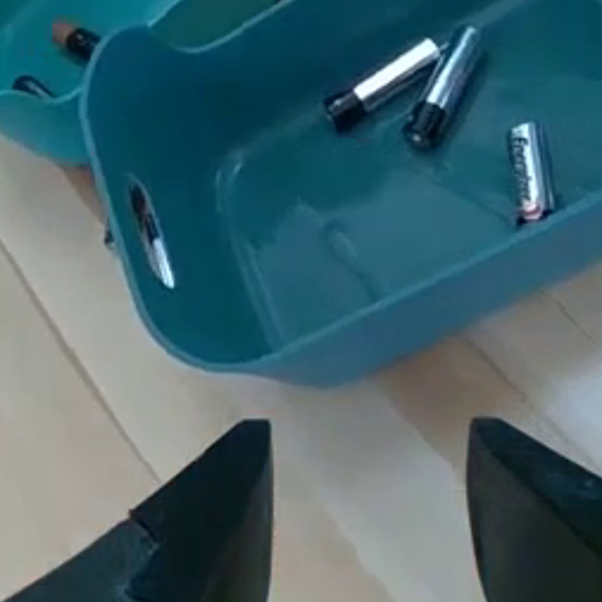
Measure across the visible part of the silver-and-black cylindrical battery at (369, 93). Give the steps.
Real span ≈ 4.8 cm
Opposite edges: (331, 117), (439, 52)
Apparent span = √((439 - 331)² + (117 - 52)²) = 126 px
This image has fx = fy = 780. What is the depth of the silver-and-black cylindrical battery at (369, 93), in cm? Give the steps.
Depth = focal length · real span / apparent span = 780 · 4.8 / 126 = 29.7 cm
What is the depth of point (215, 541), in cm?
7.0
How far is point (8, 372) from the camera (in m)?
0.340
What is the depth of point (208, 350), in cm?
23.6
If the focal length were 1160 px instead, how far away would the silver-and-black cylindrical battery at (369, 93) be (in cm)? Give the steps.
Depth = focal length · real span / apparent span = 1160 · 4.8 / 126 = 44.2 cm
